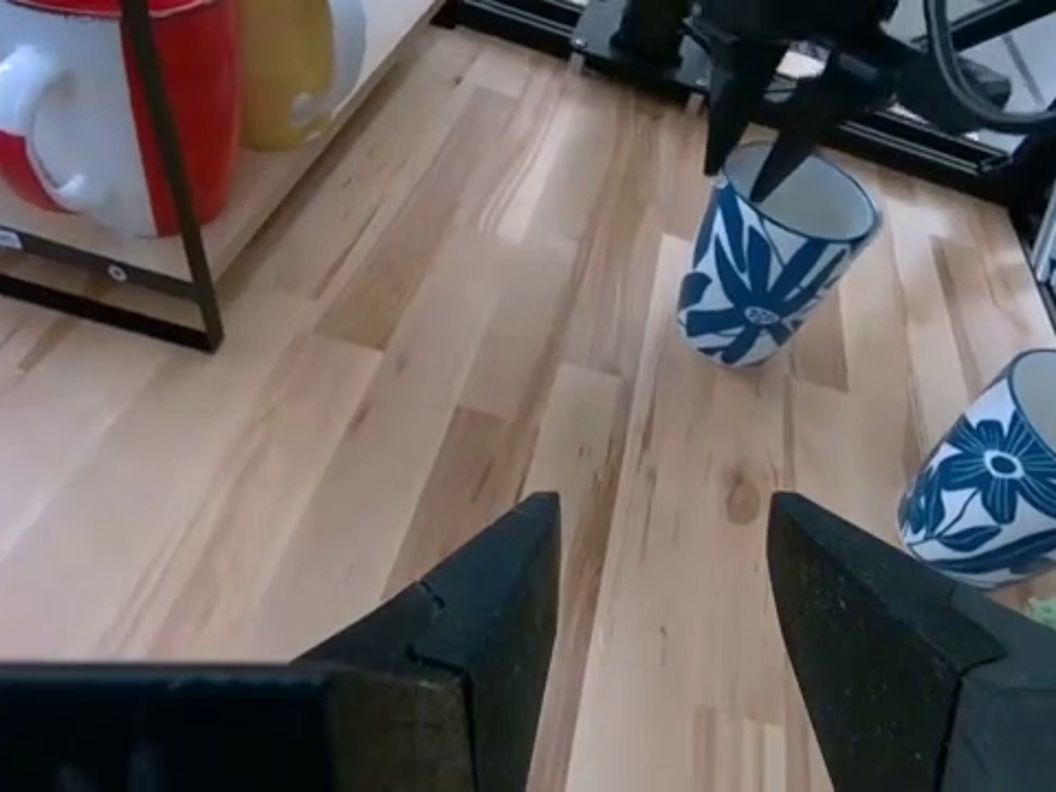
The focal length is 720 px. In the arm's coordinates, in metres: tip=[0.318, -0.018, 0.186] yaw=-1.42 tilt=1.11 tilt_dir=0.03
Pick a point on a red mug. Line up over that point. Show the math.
Red mug: at (64, 117)
Where the gripper would land: below the image
Error right in the image ≈ -0.192 m
Error up in the image ≈ 0.181 m
Image right, in the arm's axes = (cos(yaw), sin(yaw)) = (cos(-1.42), sin(-1.42)) = (0.150, -0.989)
Image up, in the arm's axes = (-sin(yaw), cos(yaw)) = (0.989, 0.150)
Move = error right × image right + error up × image up = -0.192 × (0.150, -0.989) + 0.181 × (0.989, 0.150) = (0.150, 0.217) m
New position = tip + move = (0.318, -0.018) + (0.150, 0.217) = (0.468, 0.199) m
Length of the move = √(0.150² + 0.217²) = 0.264 m
Lined up before the move (within 0.02 m)? 0.264 ≥ 0.02, so no
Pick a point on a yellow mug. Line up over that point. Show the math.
Yellow mug: at (293, 67)
Where the gripper would land: below the image
Error right in the image ≈ -0.147 m
Error up in the image ≈ 0.287 m
Image right, in the arm's axes = (cos(yaw), sin(yaw)) = (cos(-1.42), sin(-1.42)) = (0.150, -0.989)
Image up, in the arm's axes = (-sin(yaw), cos(yaw)) = (0.989, 0.150)
Move = error right × image right + error up × image up = -0.147 × (0.150, -0.989) + 0.287 × (0.989, 0.150) = (0.262, 0.188) m
New position = tip + move = (0.318, -0.018) + (0.262, 0.188) = (0.580, 0.170) m
Length of the move = √(0.262² + 0.188²) = 0.322 m
Lined up before the move (within 0.02 m)? 0.322 ≥ 0.02, so no
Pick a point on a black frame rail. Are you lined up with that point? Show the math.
Black frame rail: at (192, 289)
Where the gripper would land: below the image
Error right in the image ≈ -0.163 m
Error up in the image ≈ 0.185 m
Image right, in the arm's axes = (cos(yaw), sin(yaw)) = (cos(-1.42), sin(-1.42)) = (0.150, -0.989)
Image up, in the arm's axes = (-sin(yaw), cos(yaw)) = (0.989, 0.150)
Move = error right × image right + error up × image up = -0.163 × (0.150, -0.989) + 0.185 × (0.989, 0.150) = (0.159, 0.189) m
New position = tip + move = (0.318, -0.018) + (0.159, 0.189) = (0.477, 0.171) m
Length of the move = √(0.159² + 0.189²) = 0.247 m
Lined up (within 0.02 m)? 0.247 ≥ 0.02, so no
